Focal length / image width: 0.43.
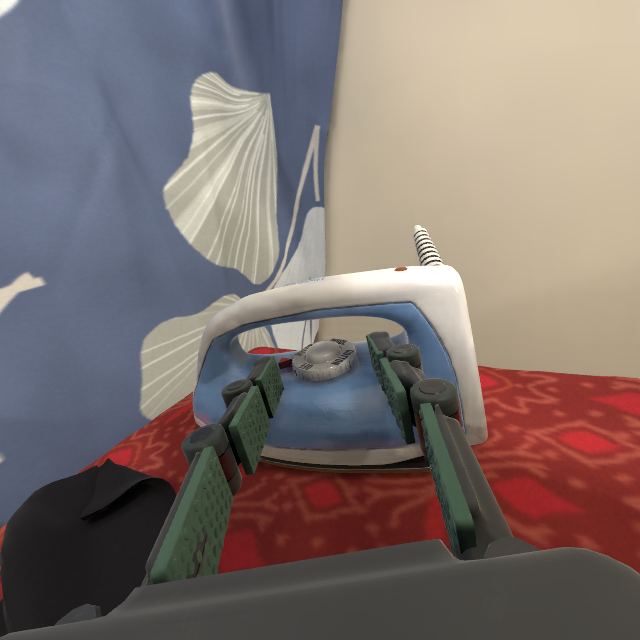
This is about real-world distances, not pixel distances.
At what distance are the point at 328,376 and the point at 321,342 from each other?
0.036 meters

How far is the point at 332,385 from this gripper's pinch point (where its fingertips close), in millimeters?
38

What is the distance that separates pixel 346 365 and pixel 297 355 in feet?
0.149

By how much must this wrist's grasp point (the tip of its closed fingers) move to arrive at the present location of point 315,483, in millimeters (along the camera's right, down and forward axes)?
(-5, 76, 28)

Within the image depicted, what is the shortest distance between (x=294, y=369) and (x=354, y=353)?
1.82 inches

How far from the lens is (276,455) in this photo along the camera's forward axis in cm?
21.1

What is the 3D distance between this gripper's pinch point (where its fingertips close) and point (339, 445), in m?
0.054

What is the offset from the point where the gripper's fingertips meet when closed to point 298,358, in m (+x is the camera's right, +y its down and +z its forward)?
(-0.019, -0.002, 0.063)

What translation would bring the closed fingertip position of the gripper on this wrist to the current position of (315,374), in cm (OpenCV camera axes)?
(-0.5, 0.6, 3.9)

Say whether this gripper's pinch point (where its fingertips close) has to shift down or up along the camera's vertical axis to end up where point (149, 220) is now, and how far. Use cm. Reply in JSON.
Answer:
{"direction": "up", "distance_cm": 15.6}

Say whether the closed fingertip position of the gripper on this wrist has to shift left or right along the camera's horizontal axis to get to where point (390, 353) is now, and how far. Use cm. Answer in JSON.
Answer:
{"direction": "right", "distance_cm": 3.2}

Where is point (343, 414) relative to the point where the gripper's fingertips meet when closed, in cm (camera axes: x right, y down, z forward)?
(1.3, 2.8, 2.0)

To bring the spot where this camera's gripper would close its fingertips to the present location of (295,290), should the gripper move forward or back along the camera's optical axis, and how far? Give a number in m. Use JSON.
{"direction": "forward", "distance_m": 0.033}

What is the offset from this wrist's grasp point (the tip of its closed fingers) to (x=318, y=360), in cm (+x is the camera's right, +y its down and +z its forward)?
(-0.3, -0.3, 4.8)

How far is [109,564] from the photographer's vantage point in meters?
0.174

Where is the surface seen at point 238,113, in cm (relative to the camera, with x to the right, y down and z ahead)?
(-13.5, -34.1, 48.7)

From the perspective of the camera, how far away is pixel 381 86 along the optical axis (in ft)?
1.324

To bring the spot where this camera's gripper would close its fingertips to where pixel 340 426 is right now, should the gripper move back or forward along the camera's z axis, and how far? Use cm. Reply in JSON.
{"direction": "forward", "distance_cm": 1.9}

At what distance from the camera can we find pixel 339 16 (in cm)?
39.0

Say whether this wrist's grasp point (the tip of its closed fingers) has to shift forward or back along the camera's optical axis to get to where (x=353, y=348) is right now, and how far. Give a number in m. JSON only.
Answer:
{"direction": "forward", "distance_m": 0.056}
